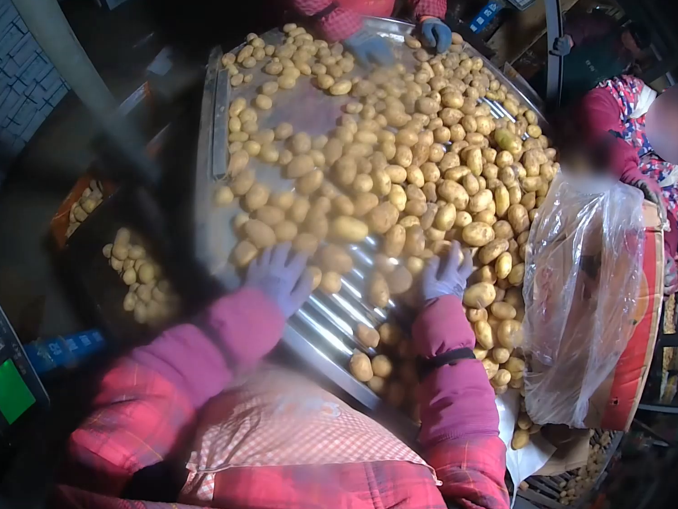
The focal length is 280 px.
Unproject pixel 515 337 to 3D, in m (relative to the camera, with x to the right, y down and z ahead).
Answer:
(0.317, 0.148, 0.407)

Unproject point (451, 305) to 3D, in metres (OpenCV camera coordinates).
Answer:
(0.176, 0.079, 0.403)

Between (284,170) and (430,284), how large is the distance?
33.5 cm

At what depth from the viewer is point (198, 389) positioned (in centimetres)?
27.9

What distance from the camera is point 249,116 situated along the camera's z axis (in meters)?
0.493

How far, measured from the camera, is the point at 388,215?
1.622 ft

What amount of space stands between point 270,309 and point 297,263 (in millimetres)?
85

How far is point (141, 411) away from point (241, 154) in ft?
1.486

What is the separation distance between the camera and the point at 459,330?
1.233ft

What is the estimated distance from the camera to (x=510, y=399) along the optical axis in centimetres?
48.7

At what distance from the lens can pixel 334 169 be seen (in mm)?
514

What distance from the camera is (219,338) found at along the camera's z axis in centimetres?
32.9

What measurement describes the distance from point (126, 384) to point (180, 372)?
0.235ft

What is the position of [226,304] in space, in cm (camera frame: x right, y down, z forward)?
(-15.1, 6.8, 35.0)

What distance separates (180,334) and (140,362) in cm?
7.2

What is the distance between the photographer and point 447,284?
0.440m

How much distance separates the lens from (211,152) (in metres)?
0.456
